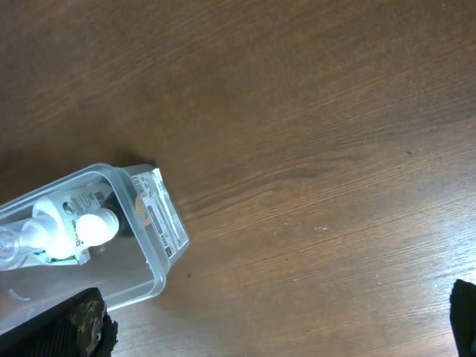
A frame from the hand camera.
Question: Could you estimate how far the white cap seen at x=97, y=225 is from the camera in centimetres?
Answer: The camera sees the white cap seen at x=97, y=225 at a depth of 28.5 centimeters.

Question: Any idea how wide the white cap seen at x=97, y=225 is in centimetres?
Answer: A gripper closing on the white cap seen at x=97, y=225 needs an opening of about 3.6 centimeters.

